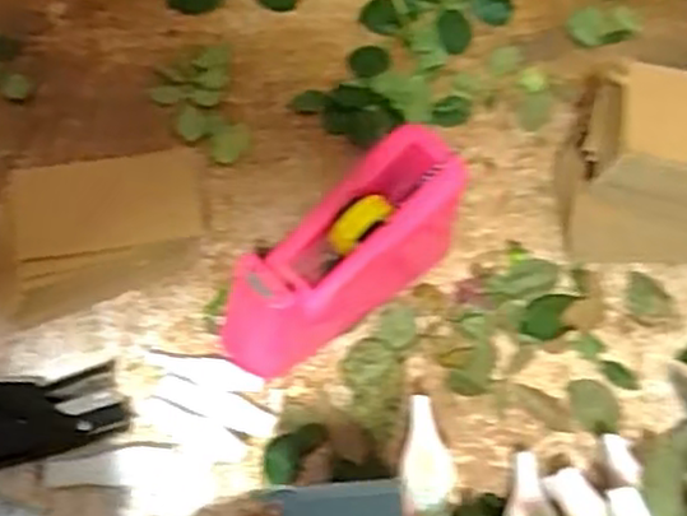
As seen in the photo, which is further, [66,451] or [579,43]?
[579,43]

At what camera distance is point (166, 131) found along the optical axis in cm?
75.1

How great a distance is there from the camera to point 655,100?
60.5 centimetres

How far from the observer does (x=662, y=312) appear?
714 mm

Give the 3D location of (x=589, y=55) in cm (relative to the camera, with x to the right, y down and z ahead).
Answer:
(22.6, -18.7, 82.2)

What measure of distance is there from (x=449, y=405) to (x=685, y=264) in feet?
0.778

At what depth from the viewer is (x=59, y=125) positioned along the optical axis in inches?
29.11

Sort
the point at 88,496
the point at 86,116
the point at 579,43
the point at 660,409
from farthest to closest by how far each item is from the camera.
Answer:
the point at 579,43 > the point at 86,116 > the point at 660,409 > the point at 88,496

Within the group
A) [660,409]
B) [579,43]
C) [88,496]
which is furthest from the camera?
[579,43]

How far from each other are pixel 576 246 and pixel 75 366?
0.405 meters

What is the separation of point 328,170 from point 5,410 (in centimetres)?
31.2

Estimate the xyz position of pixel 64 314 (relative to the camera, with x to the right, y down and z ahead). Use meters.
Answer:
(-0.212, 0.043, 0.667)

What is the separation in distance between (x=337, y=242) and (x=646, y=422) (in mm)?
272

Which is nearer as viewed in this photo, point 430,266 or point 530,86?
point 430,266

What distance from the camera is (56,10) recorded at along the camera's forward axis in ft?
2.617

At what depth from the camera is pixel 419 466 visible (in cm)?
55.9

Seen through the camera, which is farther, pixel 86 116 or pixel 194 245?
pixel 86 116

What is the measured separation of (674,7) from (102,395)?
0.638 metres

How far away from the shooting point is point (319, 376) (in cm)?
66.2

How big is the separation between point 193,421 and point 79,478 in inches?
3.38

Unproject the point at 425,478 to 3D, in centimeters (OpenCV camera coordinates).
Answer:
(5.1, 13.9, 55.9)

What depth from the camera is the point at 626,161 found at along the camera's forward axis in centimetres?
60.4

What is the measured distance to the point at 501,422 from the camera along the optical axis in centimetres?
65.9
